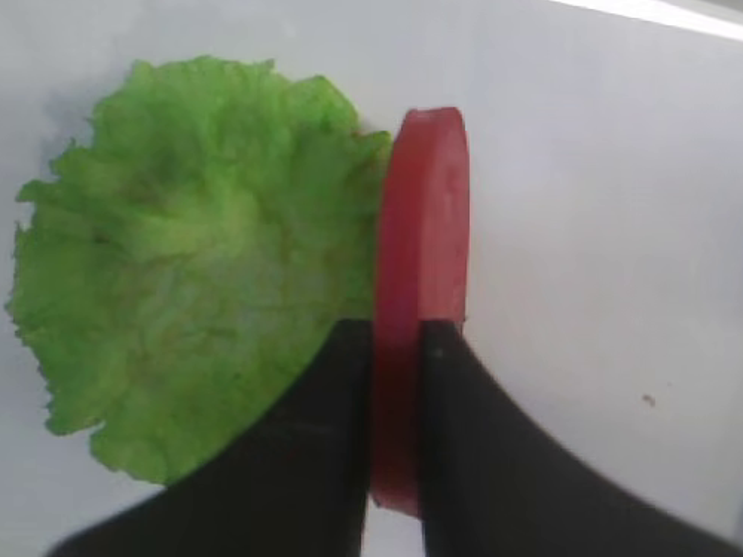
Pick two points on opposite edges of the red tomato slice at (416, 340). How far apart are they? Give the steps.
Actual span ≈ 7.1 cm
Edge pixels: (405, 512), (432, 109)
Span in the image = √((432 - 405)² + (512 - 109)²) = 404 px
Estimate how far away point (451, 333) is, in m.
0.112
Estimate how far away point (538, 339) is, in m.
0.212
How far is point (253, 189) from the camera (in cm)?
21.9
